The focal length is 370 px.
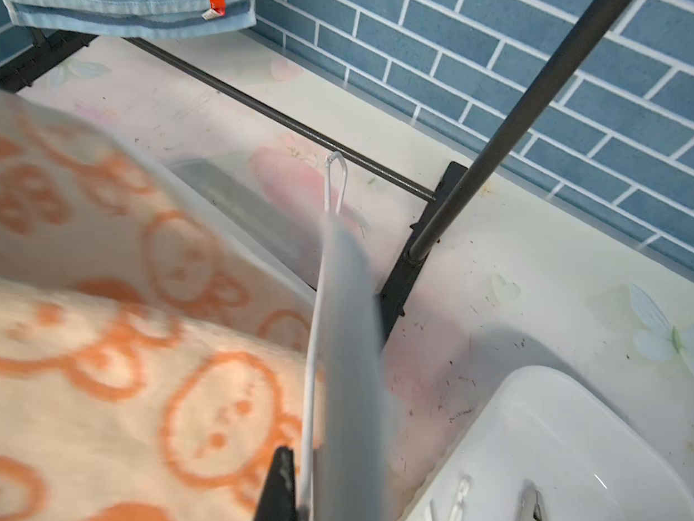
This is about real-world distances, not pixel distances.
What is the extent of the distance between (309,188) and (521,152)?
11.48 inches

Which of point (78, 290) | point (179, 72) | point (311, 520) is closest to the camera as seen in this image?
point (311, 520)

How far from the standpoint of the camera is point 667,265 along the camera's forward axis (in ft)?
1.721

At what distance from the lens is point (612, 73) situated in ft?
1.415

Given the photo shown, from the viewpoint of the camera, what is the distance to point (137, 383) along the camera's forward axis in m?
0.152

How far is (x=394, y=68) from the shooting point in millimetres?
550

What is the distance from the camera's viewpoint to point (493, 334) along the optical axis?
0.431m

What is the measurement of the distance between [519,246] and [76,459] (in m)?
0.485

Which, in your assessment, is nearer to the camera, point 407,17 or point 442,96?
point 407,17

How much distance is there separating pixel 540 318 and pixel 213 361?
1.284 ft

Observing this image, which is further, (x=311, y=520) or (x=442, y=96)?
(x=442, y=96)

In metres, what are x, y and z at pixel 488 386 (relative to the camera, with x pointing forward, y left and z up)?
(0.402, -0.138, -0.117)

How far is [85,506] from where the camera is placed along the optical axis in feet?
0.421

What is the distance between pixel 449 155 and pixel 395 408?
33.0 cm

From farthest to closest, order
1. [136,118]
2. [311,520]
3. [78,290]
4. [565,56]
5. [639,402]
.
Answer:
[136,118] → [639,402] → [565,56] → [78,290] → [311,520]

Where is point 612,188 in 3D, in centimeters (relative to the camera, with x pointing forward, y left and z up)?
(51.0, -32.2, 8.4)

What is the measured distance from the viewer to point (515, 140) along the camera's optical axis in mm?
277

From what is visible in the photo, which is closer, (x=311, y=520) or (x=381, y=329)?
(x=311, y=520)

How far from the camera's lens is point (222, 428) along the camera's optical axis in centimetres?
16.6

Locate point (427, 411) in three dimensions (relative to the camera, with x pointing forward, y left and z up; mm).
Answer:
(377, -73, -134)

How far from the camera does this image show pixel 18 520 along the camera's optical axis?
4.59 inches

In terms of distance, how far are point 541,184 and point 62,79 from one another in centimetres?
68.8

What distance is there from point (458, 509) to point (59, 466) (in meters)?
0.315
